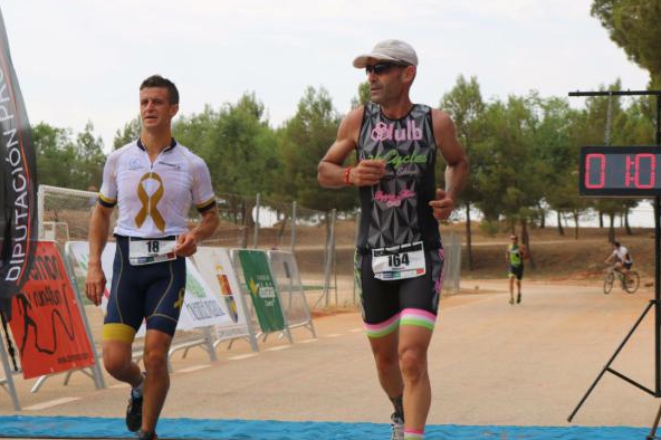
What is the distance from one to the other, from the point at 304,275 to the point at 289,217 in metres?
5.47

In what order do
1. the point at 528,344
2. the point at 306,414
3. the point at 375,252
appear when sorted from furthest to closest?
the point at 528,344, the point at 306,414, the point at 375,252

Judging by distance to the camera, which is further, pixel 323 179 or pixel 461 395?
pixel 461 395

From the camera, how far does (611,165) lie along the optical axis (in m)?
16.1

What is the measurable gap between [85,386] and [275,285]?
10560mm

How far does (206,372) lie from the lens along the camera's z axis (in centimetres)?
2114

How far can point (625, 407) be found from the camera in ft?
51.9

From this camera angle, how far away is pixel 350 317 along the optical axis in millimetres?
43241

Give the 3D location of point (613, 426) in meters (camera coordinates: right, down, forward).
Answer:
(1.96, 1.43, 13.90)

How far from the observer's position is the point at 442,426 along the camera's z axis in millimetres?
13588

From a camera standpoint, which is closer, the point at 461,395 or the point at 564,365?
the point at 461,395

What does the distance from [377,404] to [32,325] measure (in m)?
2.86

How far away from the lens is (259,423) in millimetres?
13529

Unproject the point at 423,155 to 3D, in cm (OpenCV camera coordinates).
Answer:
(48, -33, 1022)

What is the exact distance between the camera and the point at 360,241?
10.4 meters

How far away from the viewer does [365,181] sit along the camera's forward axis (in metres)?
9.89

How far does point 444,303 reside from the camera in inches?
2338

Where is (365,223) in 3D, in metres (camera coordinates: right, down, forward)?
(0.18, 0.02, 10.42)

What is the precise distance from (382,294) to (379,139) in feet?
2.64

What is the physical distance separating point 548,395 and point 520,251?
39960 mm

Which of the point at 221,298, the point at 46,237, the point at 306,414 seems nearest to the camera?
the point at 306,414

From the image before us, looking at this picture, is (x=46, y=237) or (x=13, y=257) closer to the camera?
(x=13, y=257)

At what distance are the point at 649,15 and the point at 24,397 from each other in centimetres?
4143
